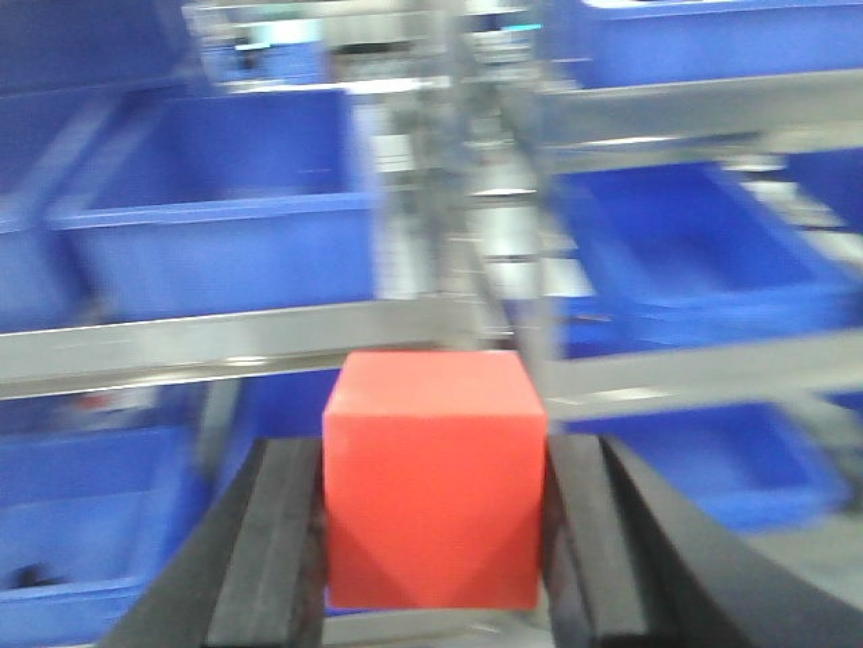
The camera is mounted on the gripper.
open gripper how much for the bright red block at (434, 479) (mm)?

34 millimetres

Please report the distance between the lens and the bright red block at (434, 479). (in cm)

10.2 centimetres

